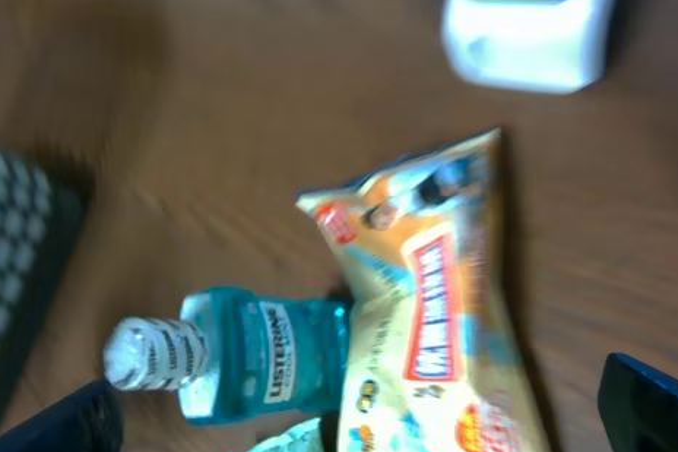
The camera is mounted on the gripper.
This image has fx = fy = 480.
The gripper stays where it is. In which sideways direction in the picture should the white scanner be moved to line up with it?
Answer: Left.
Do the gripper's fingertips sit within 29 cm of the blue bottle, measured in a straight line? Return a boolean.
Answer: True
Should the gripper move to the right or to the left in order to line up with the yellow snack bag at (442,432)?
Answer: Right.
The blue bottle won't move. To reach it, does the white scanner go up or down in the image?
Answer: Down.
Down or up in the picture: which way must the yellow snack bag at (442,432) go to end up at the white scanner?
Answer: Up.
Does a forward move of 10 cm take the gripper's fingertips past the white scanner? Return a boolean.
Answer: False
